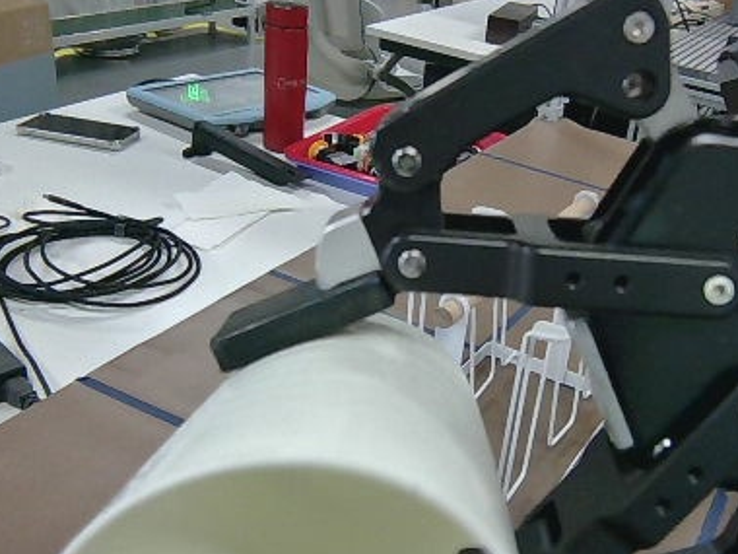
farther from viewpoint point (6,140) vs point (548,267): point (6,140)
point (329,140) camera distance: 1.369 meters
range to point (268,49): 1.354 meters
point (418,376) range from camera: 0.175 meters
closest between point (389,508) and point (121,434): point (389,508)
